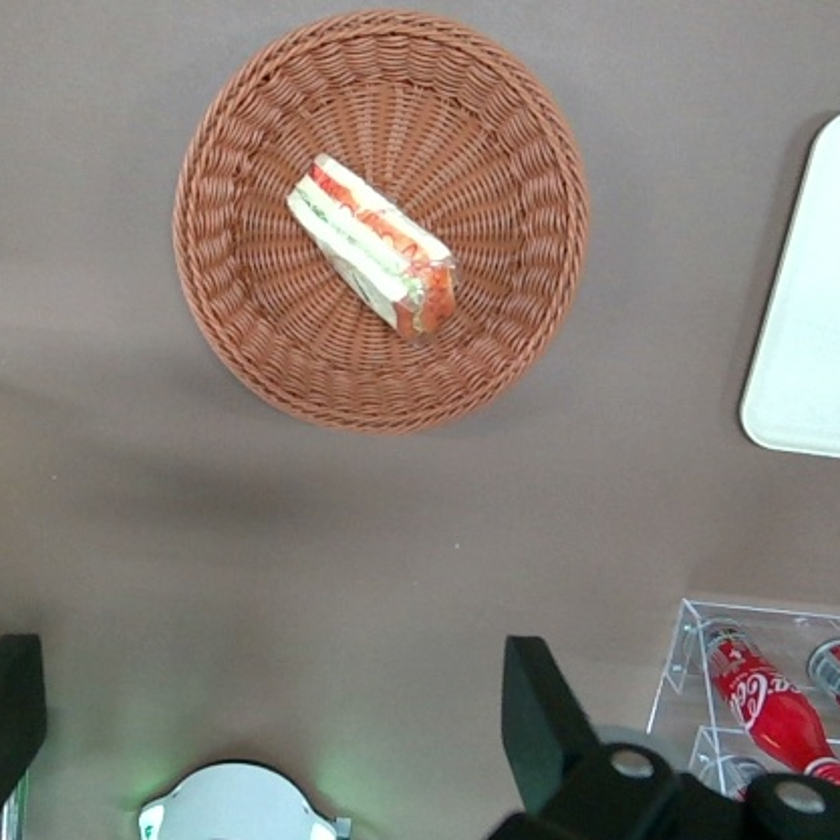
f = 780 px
For the round reddish-brown wicker basket at (405, 95), the width is 0.287 m.
